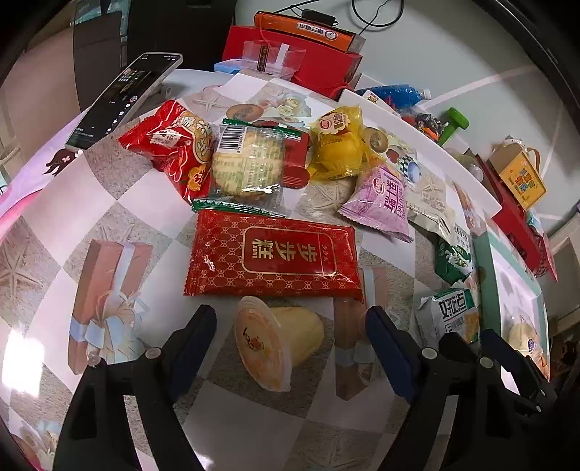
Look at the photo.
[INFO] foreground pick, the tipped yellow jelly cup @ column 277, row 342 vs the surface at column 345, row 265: the tipped yellow jelly cup @ column 277, row 342
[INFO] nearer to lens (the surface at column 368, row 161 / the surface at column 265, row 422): the surface at column 265, row 422
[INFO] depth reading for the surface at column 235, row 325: 117 mm
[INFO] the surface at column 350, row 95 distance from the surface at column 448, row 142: 440 mm
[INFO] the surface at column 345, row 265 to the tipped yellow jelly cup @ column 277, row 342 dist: 78 mm
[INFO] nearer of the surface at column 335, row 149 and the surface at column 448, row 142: the surface at column 335, row 149
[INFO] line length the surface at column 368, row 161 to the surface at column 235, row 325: 176 mm
